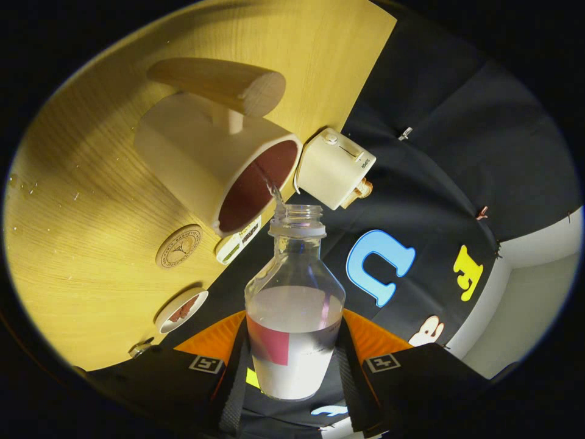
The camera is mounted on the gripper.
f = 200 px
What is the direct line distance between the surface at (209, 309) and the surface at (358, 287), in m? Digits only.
0.590
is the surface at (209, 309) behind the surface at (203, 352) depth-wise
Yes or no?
yes
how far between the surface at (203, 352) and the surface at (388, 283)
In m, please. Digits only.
0.854
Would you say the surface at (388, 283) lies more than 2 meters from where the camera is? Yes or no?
no
